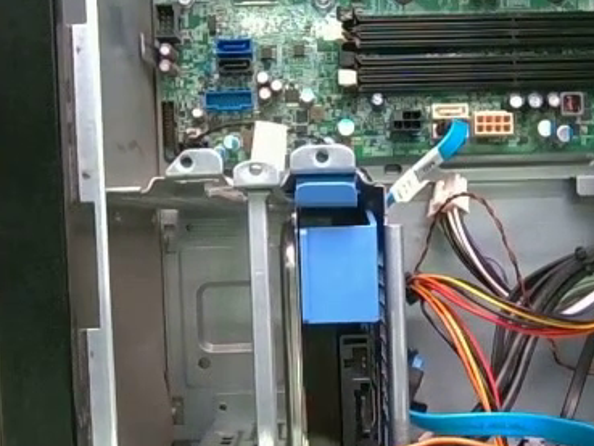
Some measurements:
Need depth of the disk seen at (337,274) from the camera.
17.4 cm.
how far apart the disk seen at (337,274) and the point at (445,292)
10.7 cm.
How much distance separates the camera from the point at (313,401)?
17.8 cm.
